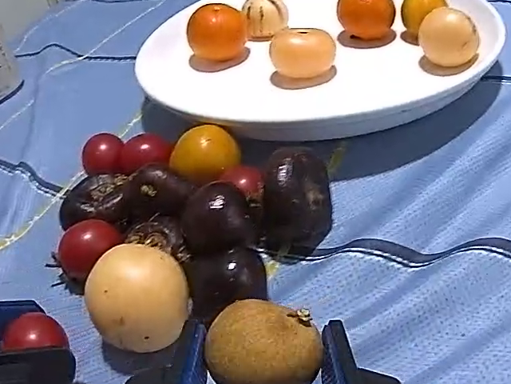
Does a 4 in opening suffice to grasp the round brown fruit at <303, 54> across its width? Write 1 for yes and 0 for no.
1
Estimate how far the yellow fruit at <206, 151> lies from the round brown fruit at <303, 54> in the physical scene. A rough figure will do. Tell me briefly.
About 4 in.
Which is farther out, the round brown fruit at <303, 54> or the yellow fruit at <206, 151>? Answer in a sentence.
It's the round brown fruit.
